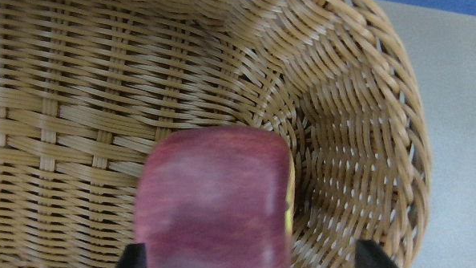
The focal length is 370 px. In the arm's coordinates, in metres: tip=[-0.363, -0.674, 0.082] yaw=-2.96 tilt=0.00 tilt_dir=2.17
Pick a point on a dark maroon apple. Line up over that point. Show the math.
Dark maroon apple: pixel (215, 195)
Spot straight below the gripper: (248, 253)
Offset right in the picture ≈ -0.014 m
Offset up in the picture ≈ 0.026 m
Picture right, in the arm's axes = (cos(yaw), sin(yaw)) = (cos(-2.96), sin(-2.96)) = (-0.984, -0.181)
Picture up, in the arm's axes = (-sin(yaw), cos(yaw)) = (0.181, -0.984)
Move = offset right × picture right + offset up × picture up = -0.014 × (-0.984, -0.181) + 0.026 × (0.181, -0.984) = (0.018, -0.023) m
Goal = tip + move = (-0.363, -0.674) + (0.018, -0.023) = (-0.345, -0.697) m
Distance to move = √(0.018² + (-0.023)²) = 0.029 m
Lined up before the move (within 0.02 m)? 0.029 ≥ 0.02, so no
